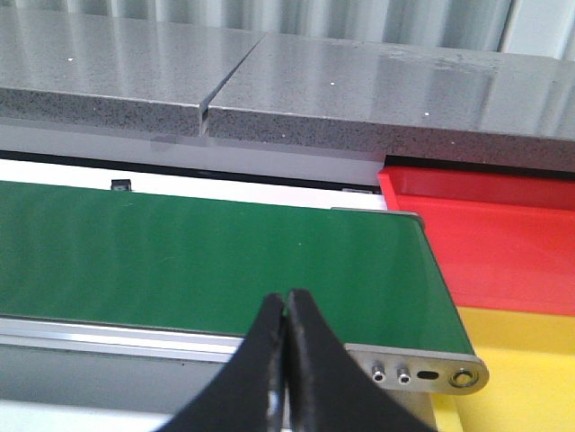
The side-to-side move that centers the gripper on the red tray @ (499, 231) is 0.234 metres right.
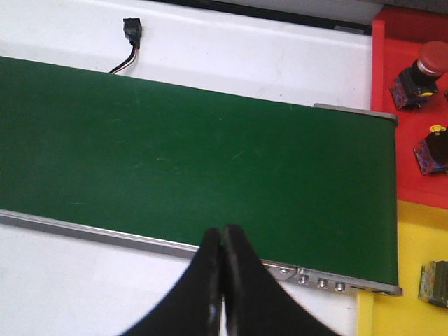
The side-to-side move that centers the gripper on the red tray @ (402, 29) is 0.219 metres right.
